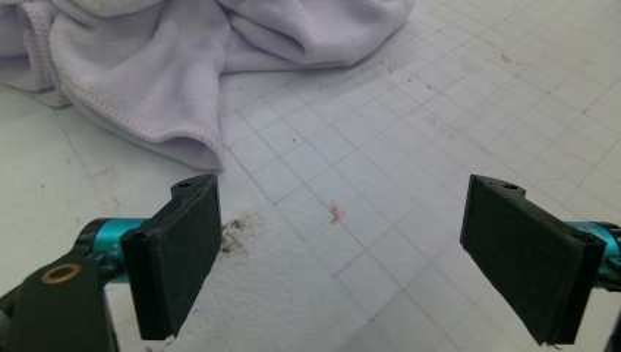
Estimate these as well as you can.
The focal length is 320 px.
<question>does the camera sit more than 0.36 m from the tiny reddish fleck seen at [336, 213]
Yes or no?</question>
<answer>No.</answer>
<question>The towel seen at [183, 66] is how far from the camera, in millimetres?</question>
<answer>192 mm.</answer>
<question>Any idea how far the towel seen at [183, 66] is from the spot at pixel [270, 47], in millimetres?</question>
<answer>61 mm.</answer>
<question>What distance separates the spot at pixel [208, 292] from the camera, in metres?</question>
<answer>0.139 m.</answer>
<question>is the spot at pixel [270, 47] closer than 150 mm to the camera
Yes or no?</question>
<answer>No.</answer>
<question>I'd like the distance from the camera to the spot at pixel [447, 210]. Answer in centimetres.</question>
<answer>16.6 cm.</answer>
